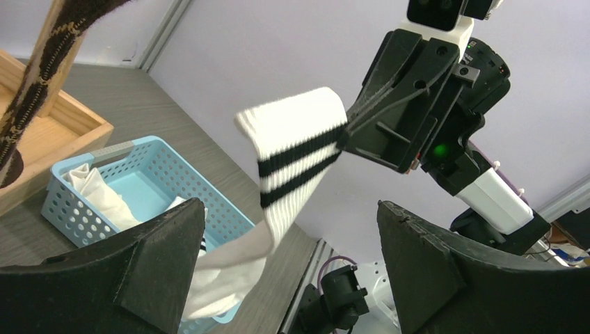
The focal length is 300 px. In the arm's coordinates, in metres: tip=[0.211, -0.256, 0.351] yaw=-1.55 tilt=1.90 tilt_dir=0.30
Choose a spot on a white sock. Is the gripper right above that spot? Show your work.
White sock: at (293, 126)
Spot straight below the gripper: (275, 220)
Offset right in the picture ~ -0.020 m (measured parallel to the ground, though from here the point appears right of the landing spot)
Offset up in the picture ~ 0.018 m
Picture right, in the arm's axes = (cos(yaw), sin(yaw)) = (cos(-1.55), sin(-1.55)) = (0.021, -1.000)
Picture up, in the arm's axes = (-sin(yaw), cos(yaw)) = (1.000, 0.021)
Move = offset right * picture right + offset up * picture up = -0.020 * (0.021, -1.000) + 0.018 * (1.000, 0.021) = (0.018, 0.020) m
Target = tip + move = (0.211, -0.256) + (0.018, 0.020) = (0.229, -0.236) m
Length of the move = sqrt(0.018**2 + 0.020**2) = 0.027 m
Lined up (within 0.02 m)? 0.027 >= 0.02, so no
